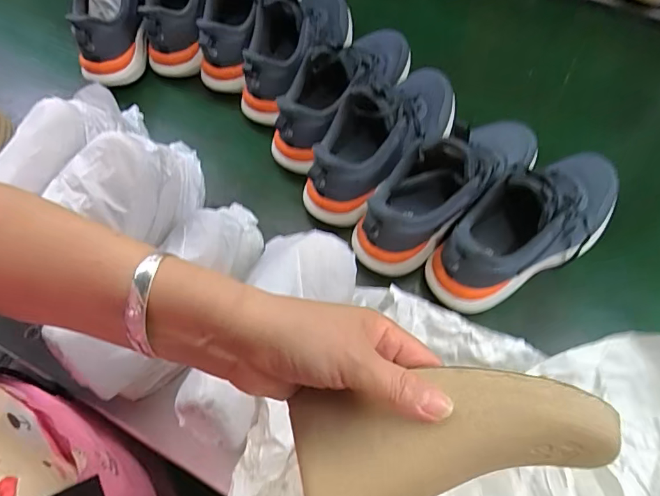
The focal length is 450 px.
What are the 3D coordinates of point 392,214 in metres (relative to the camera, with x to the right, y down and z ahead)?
(0.070, -0.038, 0.505)

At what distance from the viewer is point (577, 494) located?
0.355m

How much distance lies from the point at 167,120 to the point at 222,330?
645 millimetres

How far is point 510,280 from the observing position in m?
0.539

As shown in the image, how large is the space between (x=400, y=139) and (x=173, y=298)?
40.0 centimetres

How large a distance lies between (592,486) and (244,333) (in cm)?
31.5

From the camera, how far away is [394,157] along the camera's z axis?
1.836 ft

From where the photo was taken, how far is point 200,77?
0.751m

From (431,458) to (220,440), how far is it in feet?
0.703

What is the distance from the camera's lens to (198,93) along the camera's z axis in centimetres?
76.7

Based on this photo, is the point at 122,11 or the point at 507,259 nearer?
the point at 507,259

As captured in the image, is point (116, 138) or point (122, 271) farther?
point (116, 138)

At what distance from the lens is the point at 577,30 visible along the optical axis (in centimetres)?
76.2

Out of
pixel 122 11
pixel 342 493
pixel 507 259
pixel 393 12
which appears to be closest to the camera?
pixel 342 493

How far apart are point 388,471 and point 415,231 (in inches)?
13.01

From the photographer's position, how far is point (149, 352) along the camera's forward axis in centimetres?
25.5

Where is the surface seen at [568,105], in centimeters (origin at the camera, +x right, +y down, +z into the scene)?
(40.9, -24.5, 77.3)

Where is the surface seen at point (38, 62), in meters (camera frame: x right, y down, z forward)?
(-0.645, -0.409, 0.996)

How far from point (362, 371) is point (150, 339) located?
4.51 inches

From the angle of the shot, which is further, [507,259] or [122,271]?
[507,259]

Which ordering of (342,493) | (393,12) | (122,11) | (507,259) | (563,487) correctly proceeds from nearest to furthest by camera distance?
1. (342,493)
2. (563,487)
3. (507,259)
4. (122,11)
5. (393,12)

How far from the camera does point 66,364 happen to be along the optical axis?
43.1 centimetres

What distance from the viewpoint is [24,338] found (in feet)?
1.757
